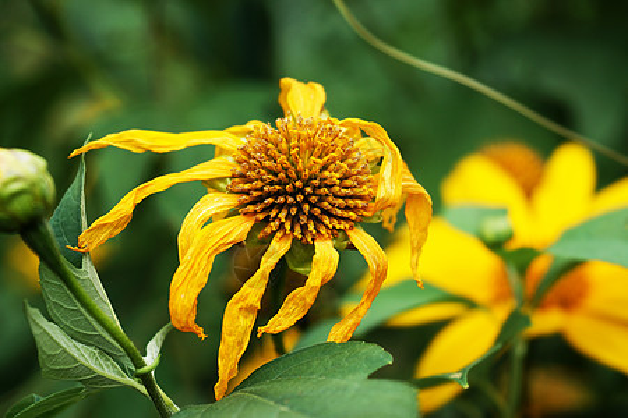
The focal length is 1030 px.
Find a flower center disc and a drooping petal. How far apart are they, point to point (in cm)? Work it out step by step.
Flower center disc: pixel (303, 179), depth ≈ 22.4 cm
Drooping petal: pixel (162, 141), depth ≈ 22.0 cm
Offset across the image ≈ 3.1 cm
Depth offset = 22.4 - 22.0 = 0.4 cm
Total distance = √(offset across the image² + depth offset²) = √(3.1² + 0.4²) = 3.1 cm
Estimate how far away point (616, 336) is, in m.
0.27
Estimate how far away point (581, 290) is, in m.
0.29
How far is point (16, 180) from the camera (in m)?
0.18
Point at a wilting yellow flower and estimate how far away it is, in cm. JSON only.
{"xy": [283, 206], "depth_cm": 22.0}
